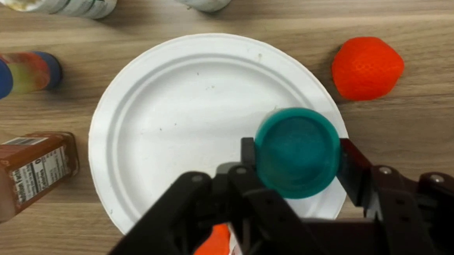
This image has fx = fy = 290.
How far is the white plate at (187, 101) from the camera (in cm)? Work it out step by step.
Actual size ≈ 19.5 cm
Edges: (89, 161), (305, 68)
Size in the image = √((305 − 89)² + (161 − 68)²) = 235 px
Distance from the camera = focal length × actual size / size in the image = 290 × 19.5 / 235 = 24.1 cm
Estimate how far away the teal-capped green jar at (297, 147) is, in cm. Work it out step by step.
Actual size ≈ 5.1 cm
Edges: (296, 107), (299, 198)
Size in the image = √((299 − 296)² + (198 − 107)²) = 91 px
Distance from the camera = focal length × actual size / size in the image = 290 × 5.1 / 91 = 16.3 cm
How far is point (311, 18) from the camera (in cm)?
22.1
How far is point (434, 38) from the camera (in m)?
0.217
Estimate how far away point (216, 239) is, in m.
0.217
